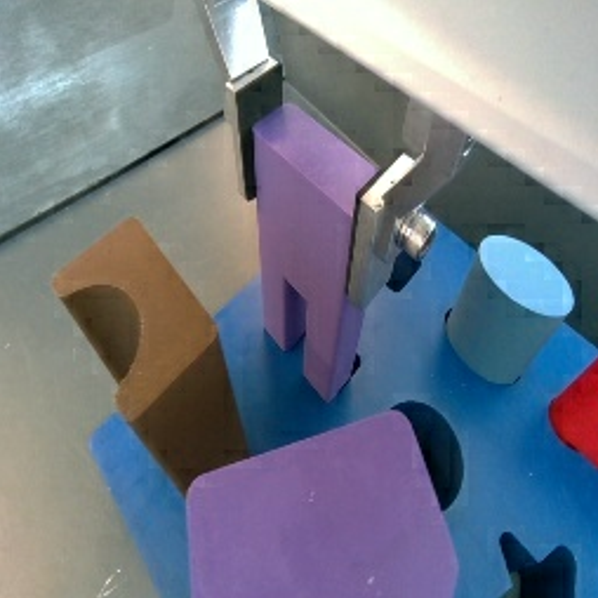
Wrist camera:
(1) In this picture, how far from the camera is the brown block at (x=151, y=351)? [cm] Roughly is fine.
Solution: I'd estimate 10 cm.
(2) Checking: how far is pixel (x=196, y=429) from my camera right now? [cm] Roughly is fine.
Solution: The camera is 11 cm from pixel (x=196, y=429).
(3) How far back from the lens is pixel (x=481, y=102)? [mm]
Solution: It's 68 mm away.
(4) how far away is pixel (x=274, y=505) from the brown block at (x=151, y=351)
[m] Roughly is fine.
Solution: About 0.04 m, straight-line.
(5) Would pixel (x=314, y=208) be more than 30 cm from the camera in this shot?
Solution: Nope.
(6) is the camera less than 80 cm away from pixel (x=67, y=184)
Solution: Yep.
